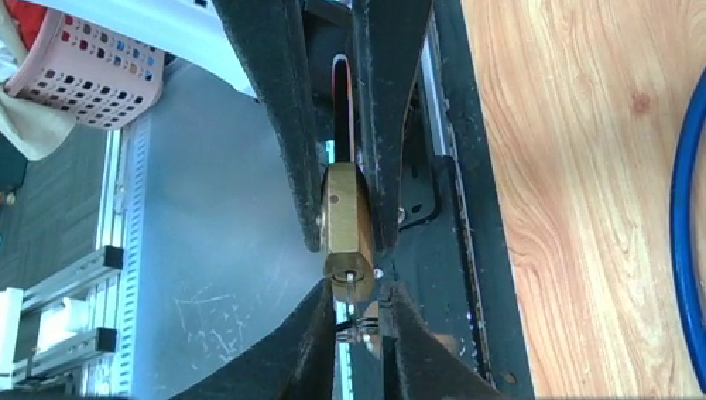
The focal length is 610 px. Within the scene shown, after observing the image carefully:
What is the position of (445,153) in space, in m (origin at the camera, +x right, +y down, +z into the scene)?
(0.078, -0.038, 0.502)

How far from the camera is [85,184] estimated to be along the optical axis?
3157mm

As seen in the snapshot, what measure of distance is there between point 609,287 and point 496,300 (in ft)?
0.283

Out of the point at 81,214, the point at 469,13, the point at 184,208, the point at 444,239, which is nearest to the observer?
the point at 444,239

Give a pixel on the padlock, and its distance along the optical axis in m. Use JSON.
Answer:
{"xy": [346, 224], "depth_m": 0.145}

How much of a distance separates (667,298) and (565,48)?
201 mm

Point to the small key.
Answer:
(357, 324)

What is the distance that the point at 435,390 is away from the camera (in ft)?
0.265

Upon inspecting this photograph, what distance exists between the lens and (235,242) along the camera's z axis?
66.1cm

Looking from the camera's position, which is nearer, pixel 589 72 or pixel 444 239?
pixel 589 72

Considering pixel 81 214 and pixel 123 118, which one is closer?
pixel 123 118

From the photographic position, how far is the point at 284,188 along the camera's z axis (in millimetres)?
628

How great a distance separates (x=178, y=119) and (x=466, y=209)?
0.491 metres

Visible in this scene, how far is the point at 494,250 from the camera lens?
1.471 ft

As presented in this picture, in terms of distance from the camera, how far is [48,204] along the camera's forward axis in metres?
3.426

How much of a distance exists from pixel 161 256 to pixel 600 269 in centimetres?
54.5

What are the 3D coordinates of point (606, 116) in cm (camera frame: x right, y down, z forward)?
(17.6, -5.7, 41.2)

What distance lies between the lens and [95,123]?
89.0 cm

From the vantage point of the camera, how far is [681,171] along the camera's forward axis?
357 millimetres
